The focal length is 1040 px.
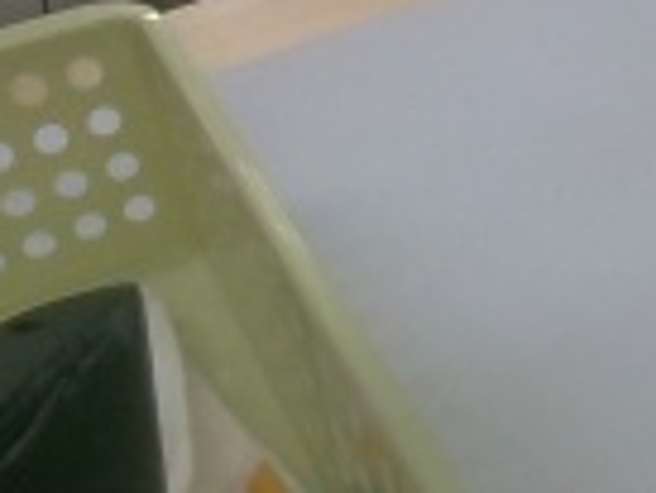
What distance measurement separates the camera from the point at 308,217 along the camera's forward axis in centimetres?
34.8

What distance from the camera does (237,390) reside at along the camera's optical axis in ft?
0.955

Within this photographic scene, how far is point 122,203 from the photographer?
324mm

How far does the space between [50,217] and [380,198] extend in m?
0.101

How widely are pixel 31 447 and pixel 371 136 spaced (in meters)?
0.304

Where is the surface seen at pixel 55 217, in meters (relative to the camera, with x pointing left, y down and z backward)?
(0.077, -0.008, -0.319)

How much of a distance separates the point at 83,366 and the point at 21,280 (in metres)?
0.248

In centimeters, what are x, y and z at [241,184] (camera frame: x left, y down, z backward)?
(1.7, -1.3, -22.5)

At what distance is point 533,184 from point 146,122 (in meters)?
0.123

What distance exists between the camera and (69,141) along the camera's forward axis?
0.309m

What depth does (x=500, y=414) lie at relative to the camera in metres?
0.272

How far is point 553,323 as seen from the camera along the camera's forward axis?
29.3cm

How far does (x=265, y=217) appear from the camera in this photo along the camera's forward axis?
21.5 centimetres

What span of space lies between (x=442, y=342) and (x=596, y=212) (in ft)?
0.233

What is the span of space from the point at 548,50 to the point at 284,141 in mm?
109

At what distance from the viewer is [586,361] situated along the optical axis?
280 millimetres

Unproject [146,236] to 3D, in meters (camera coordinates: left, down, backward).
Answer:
(0.053, -0.003, -0.331)

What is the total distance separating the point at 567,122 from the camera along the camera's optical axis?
362mm
